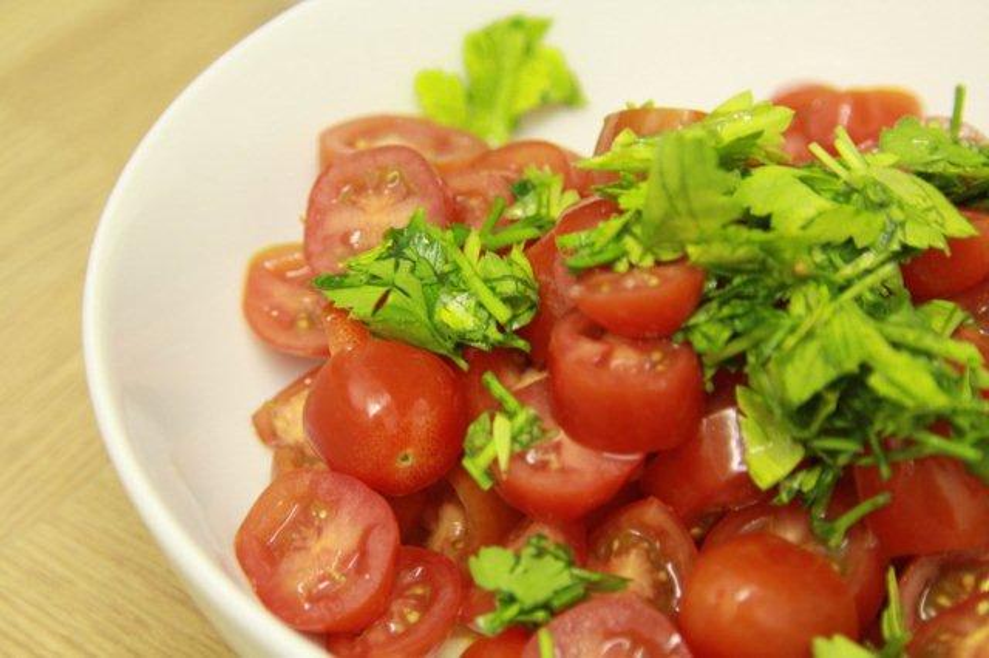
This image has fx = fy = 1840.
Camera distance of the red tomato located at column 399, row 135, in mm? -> Its depth is about 334 millimetres.
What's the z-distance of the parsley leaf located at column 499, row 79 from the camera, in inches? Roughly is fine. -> Roughly 13 inches from the viewpoint.
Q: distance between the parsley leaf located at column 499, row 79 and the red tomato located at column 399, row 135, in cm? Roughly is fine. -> Just about 2 centimetres.
